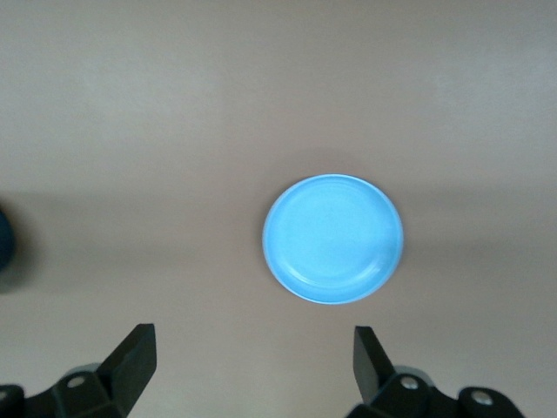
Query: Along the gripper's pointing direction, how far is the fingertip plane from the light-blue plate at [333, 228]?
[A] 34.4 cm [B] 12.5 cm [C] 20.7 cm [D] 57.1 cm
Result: [A] 34.4 cm
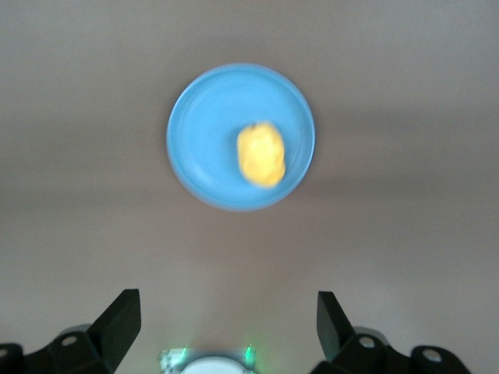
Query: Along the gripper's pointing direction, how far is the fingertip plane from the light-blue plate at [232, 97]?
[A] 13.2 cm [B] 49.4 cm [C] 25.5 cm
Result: [C] 25.5 cm
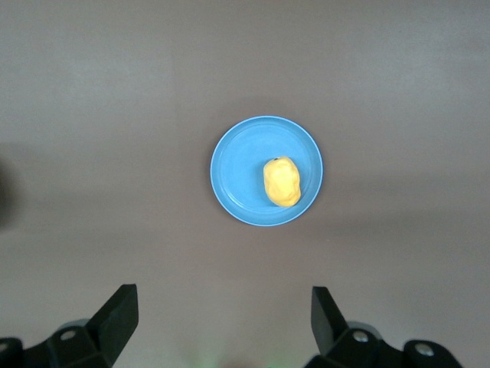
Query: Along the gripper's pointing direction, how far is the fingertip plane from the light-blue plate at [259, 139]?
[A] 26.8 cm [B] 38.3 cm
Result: [B] 38.3 cm
